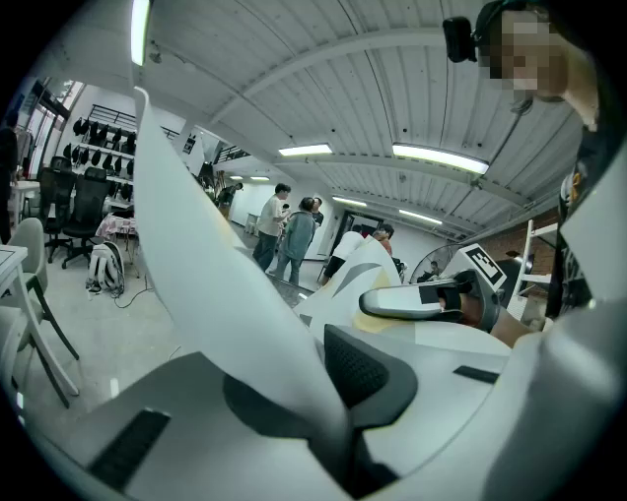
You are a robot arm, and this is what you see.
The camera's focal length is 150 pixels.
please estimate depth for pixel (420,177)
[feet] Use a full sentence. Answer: The z-distance from the camera to pixel (420,177) is 8.0 feet.
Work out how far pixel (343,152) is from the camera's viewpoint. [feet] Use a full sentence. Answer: The depth at pixel (343,152) is 9.1 feet.
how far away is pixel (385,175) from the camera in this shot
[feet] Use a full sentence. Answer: From the viewpoint of this photo, pixel (385,175) is 9.8 feet away.
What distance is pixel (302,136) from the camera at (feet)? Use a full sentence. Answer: By my estimate, pixel (302,136) is 8.7 feet from the camera.
